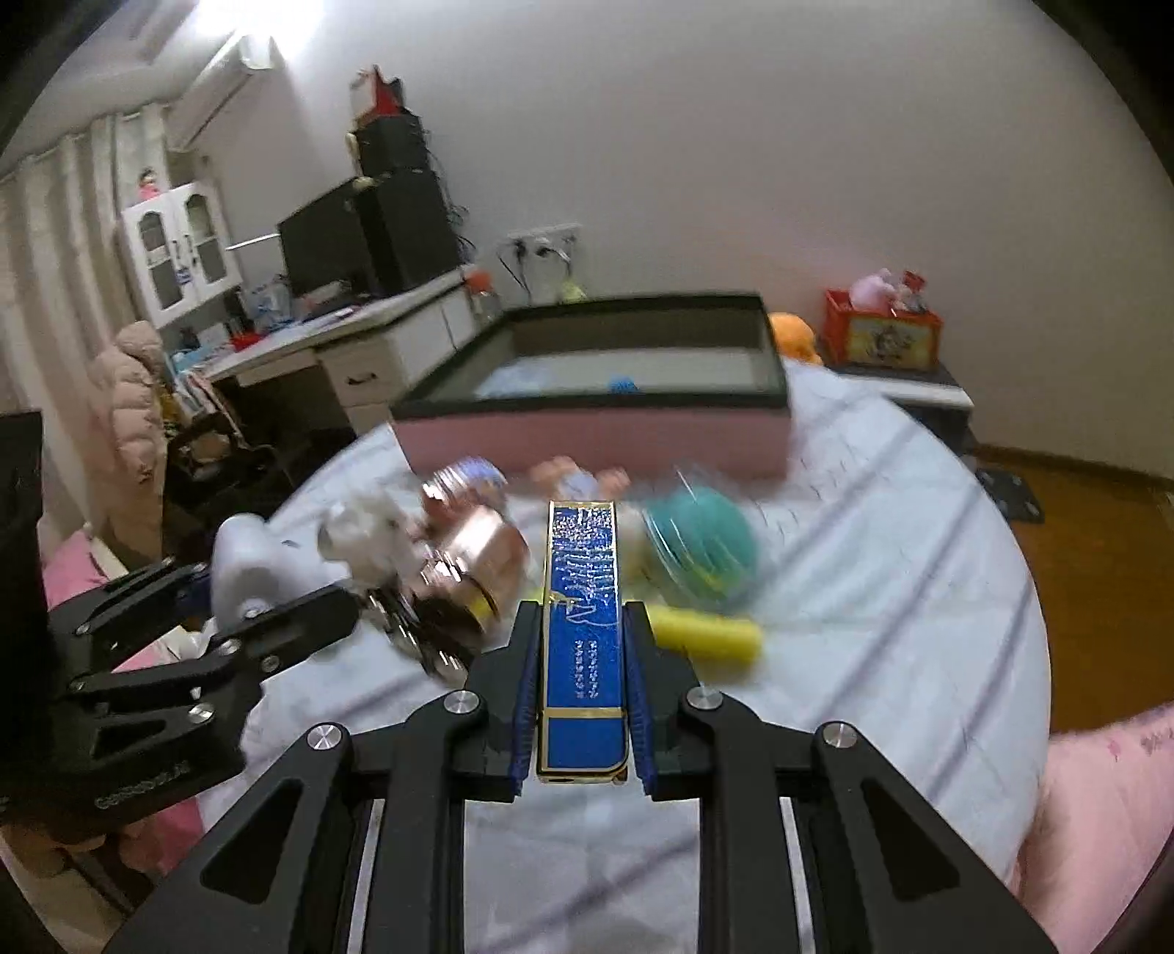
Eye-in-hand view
What is the true 3D distance from the orange plush at (792, 332) to the blue-and-gold box at (580, 693), in cm? Return JSON.
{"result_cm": 111.4}

Before the grasp: does the blue-and-gold box at (580, 693) fit within a 0.8 centimeters grip aperture? Return JSON.
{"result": false}

Which is the closer of the two, the blue-and-gold box at (580, 693) or the orange plush at (792, 332)? Return JSON.
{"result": "blue-and-gold box"}

